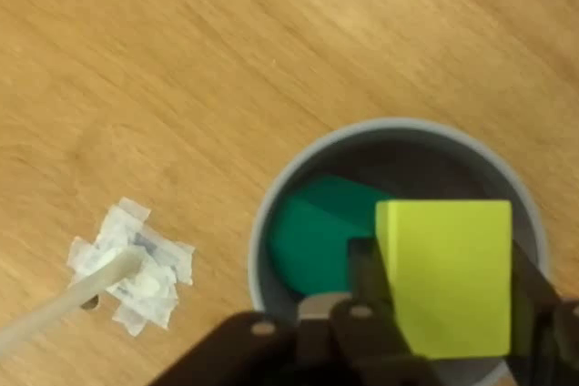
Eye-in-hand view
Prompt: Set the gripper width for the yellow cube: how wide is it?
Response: 2.8 centimeters

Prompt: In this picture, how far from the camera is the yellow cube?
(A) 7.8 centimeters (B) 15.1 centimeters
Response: B

